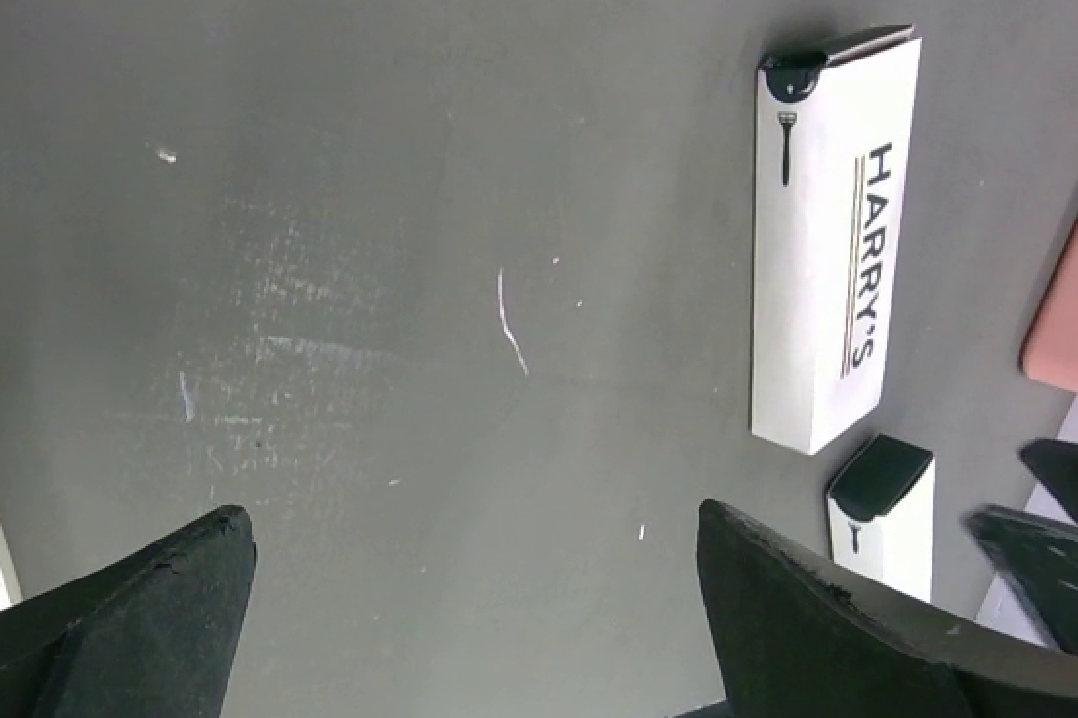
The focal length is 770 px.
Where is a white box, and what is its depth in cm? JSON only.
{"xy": [836, 96], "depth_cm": 27.1}
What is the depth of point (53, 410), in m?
0.183
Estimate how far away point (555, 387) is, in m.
0.282
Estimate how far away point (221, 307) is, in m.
0.199
